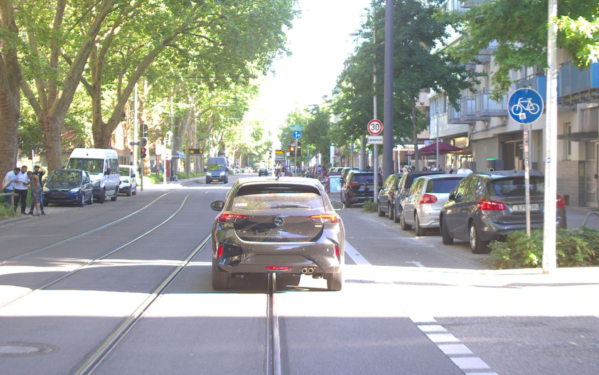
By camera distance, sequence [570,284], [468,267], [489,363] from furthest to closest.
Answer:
[468,267]
[570,284]
[489,363]

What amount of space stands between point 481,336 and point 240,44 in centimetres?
6077

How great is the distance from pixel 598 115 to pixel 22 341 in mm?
30258

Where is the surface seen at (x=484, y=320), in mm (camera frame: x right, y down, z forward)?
(1934, 1380, 11442)

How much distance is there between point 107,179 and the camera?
2032 inches

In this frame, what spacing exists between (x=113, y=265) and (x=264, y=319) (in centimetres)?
688

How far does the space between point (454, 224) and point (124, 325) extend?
13.6m

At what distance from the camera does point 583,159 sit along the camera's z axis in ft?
127

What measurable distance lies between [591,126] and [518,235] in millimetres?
20084

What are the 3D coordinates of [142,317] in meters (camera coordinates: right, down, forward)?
(-1.65, 1.35, 11.48)

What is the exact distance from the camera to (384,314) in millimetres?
11799

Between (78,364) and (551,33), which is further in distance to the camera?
(551,33)

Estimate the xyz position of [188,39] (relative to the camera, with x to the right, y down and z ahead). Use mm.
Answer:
(-6855, -9075, 67557)

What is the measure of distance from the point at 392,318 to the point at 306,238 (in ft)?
6.52

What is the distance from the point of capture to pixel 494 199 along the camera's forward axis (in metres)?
20.7

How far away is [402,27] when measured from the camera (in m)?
43.2

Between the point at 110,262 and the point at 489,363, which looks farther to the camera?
the point at 110,262

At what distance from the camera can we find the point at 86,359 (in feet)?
29.5

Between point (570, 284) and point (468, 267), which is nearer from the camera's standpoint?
point (570, 284)

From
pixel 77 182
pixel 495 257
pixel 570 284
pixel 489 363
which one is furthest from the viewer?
pixel 77 182

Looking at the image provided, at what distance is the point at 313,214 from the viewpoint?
13.2 meters

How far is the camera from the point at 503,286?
49.7ft

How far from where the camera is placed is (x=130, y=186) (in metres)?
56.7
